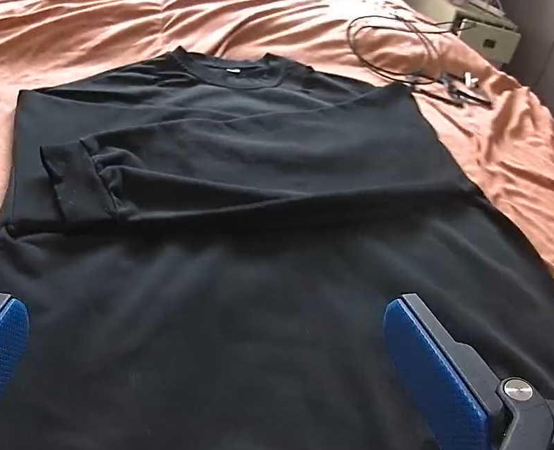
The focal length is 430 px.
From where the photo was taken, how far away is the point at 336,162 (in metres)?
0.489

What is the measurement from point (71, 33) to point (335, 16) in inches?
20.66

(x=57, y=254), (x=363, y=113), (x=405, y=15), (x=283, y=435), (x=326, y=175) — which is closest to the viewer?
(x=283, y=435)

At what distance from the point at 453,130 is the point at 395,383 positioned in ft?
1.510

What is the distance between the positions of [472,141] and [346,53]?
0.283m

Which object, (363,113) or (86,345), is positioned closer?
(86,345)

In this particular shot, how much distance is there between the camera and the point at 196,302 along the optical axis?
317 mm

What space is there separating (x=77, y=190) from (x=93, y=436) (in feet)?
0.732

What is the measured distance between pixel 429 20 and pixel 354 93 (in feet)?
1.773

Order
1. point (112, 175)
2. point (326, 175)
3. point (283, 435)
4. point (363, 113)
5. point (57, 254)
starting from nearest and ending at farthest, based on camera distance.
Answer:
point (283, 435)
point (57, 254)
point (112, 175)
point (326, 175)
point (363, 113)

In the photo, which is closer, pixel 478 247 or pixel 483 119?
pixel 478 247

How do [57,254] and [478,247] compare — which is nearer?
[57,254]

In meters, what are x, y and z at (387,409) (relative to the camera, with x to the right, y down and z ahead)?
(0.085, 0.136, 0.287)

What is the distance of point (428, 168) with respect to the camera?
511 millimetres

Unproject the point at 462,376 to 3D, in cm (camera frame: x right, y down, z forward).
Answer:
(4.2, 3.4, 8.4)

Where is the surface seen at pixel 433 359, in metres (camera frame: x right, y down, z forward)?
(0.038, 0.032, 0.094)

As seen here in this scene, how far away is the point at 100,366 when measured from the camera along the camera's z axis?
26.2 cm

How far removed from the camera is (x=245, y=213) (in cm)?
37.8

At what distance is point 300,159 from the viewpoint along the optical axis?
1.560 feet

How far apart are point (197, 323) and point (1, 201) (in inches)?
8.95

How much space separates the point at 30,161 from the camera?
1.250ft

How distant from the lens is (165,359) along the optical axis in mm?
278

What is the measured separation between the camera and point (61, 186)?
357 mm
